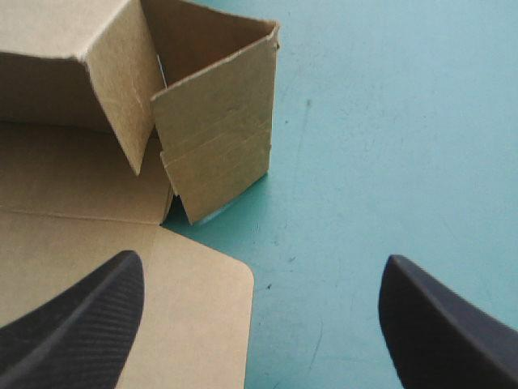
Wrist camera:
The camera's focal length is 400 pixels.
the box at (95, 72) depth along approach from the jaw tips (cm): 15
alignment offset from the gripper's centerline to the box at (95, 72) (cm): left 10, up 5
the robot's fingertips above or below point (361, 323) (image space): above
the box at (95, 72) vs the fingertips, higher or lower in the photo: higher
